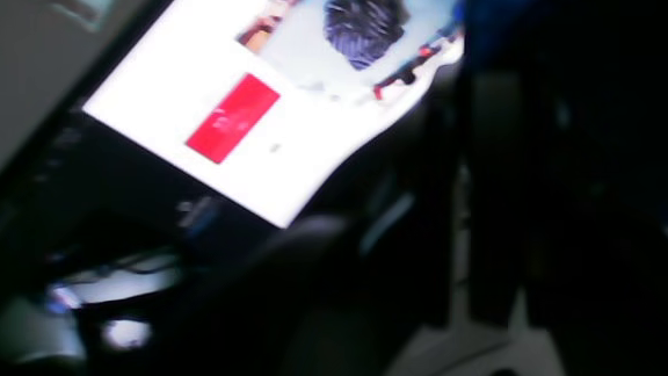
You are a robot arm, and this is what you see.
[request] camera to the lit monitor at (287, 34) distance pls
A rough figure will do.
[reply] 0.63m
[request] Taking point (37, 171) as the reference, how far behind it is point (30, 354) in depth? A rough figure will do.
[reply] 0.12m
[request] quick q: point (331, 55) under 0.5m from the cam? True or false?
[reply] False
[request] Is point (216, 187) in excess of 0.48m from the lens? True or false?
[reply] True
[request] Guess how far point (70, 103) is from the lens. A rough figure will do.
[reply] 0.64m
